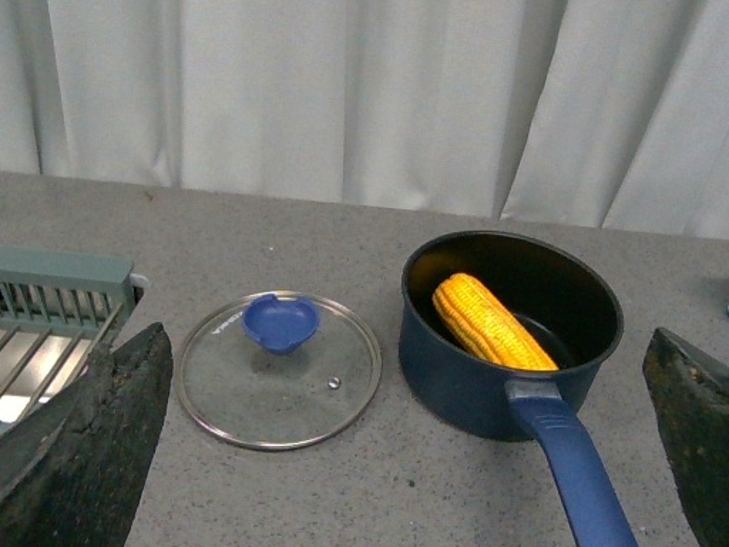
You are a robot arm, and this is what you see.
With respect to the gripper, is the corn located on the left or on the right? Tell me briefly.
Confirmed: right.
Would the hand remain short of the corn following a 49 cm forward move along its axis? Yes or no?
no
